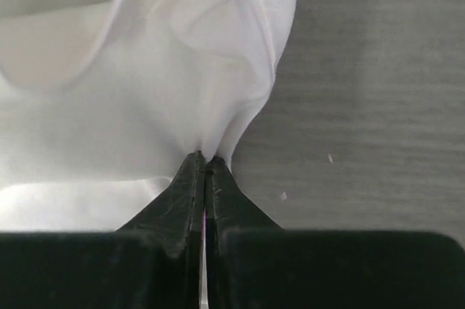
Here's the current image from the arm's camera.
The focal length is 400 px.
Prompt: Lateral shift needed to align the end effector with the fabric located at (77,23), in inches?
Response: Approximately 1.7 in to the left.

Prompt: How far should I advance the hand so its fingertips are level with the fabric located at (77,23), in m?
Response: The fabric located at (77,23): 0.032 m.

